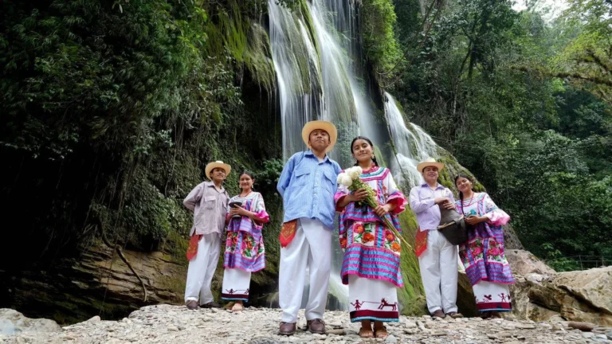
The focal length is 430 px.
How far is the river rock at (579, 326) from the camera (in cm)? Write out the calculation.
Opposite edges: (567, 324), (594, 328)
Physical size ≈ 21.2 cm
Size in pixels = √((594 − 567)² + (328 − 324)²) = 27 px
Depth = focal length × physical size / size in pixels = 430 × 21.2 / 27 = 337.6 cm
